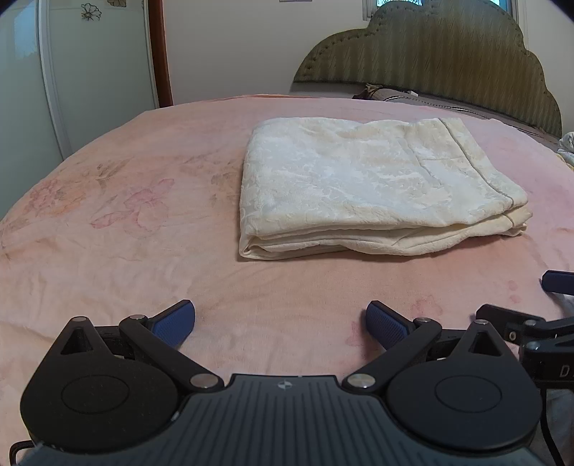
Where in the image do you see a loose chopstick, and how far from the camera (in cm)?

no loose chopstick visible

how far is the bed at 126,233 from the point at 350,190 in real life

19.3 centimeters

